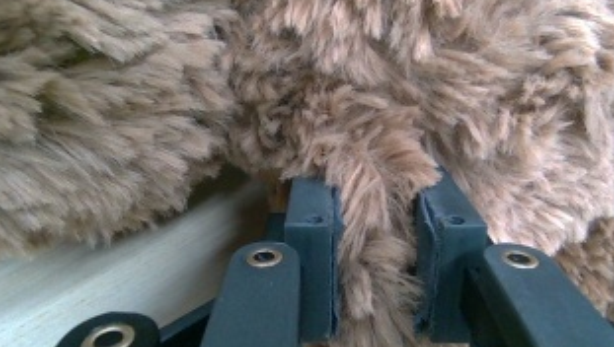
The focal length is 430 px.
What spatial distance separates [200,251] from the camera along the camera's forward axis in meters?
0.123

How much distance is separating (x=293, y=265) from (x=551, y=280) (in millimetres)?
41

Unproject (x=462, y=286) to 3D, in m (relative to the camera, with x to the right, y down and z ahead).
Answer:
(0.029, 0.021, 0.079)

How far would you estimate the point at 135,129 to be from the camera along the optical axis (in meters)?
0.090

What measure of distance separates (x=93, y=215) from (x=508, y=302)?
0.269ft

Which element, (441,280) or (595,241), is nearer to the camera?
(441,280)

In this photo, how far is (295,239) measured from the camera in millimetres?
81

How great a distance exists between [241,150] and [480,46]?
5.9cm

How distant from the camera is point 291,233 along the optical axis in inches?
3.17

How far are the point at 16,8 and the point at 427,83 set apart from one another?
79mm

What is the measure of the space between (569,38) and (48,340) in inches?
5.84

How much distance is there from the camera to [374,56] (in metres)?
0.092

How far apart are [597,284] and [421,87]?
11.6 cm

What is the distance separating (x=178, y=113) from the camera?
0.304ft

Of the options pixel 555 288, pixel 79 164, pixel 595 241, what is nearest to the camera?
pixel 555 288

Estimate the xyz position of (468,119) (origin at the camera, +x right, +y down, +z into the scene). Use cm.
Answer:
(3.7, -1.2, 9.6)

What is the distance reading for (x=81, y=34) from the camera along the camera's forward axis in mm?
79

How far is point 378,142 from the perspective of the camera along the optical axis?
95 mm

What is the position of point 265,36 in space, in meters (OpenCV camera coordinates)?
(-0.009, -0.029, 0.091)

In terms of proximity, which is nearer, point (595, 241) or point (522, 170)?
point (522, 170)

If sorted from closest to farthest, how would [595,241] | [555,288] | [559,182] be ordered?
[555,288], [559,182], [595,241]

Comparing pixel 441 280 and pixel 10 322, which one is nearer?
pixel 441 280

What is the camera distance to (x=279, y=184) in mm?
105
